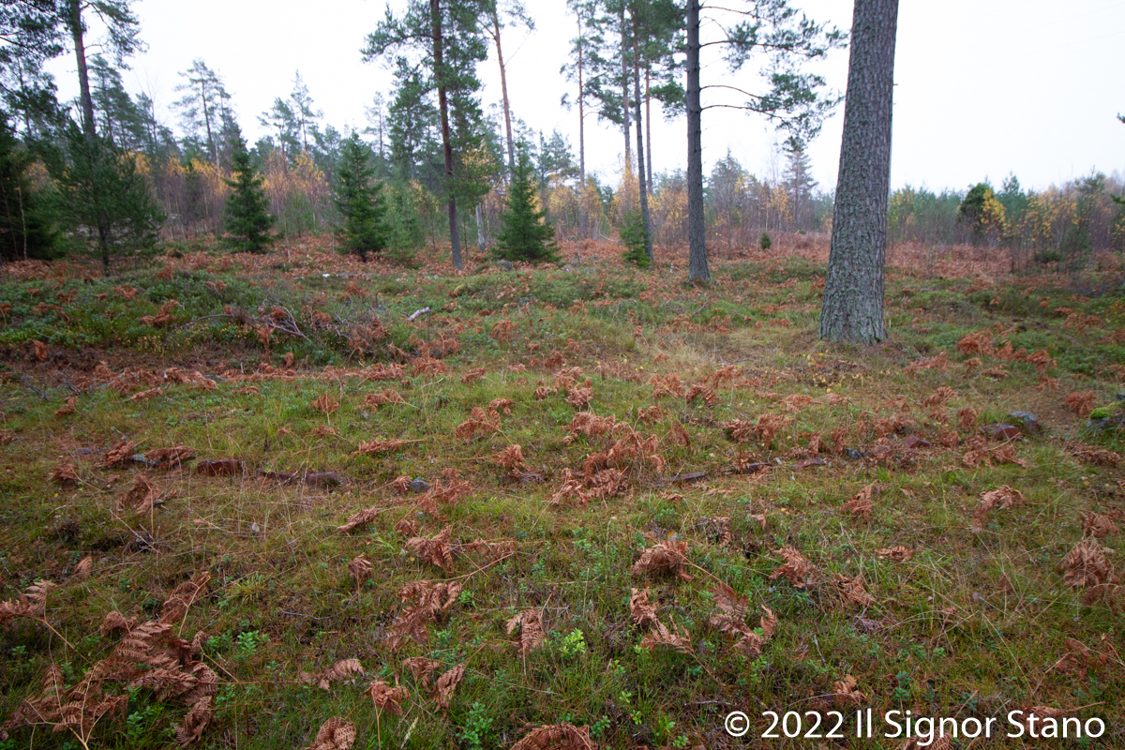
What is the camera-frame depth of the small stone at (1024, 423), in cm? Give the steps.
Edge pixels: (1012, 412), (1040, 430)
Actual span across the line of sight ≈ 29.7 cm
Span in pixels = √((1040 - 1012)² + (430 - 412)²) = 33 px
Focal length ≈ 480 px
Distance from the camera = focal length · actual span / span in pixels = 480 · 29.7 / 33 = 432.0 cm
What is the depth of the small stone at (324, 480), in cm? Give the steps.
Edge pixels: (305, 479), (342, 479)
Actual span across the line of sight ≈ 27.1 cm
Span in pixels = 342 - 305 = 37 px
Distance from the camera = focal length · actual span / span in pixels = 480 · 27.1 / 37 = 351.6 cm
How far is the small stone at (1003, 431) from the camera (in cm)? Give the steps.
Edge pixels: (985, 433), (1020, 430)
Actual span across the line of sight ≈ 30.2 cm
Span in pixels = √((1020 - 985)² + (433 - 430)²) = 35 px
Distance from the camera = focal length · actual span / span in pixels = 480 · 30.2 / 35 = 414.2 cm
